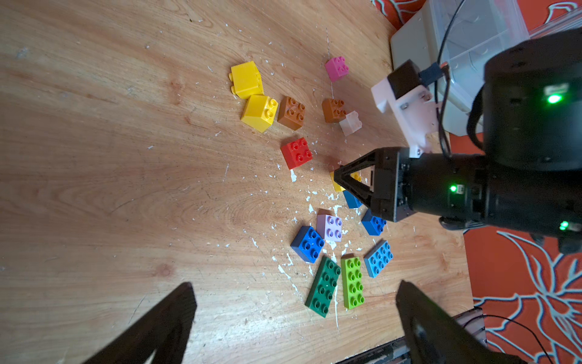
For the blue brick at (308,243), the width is 3.8 centimeters.
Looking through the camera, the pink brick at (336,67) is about 35.8 centimeters away.
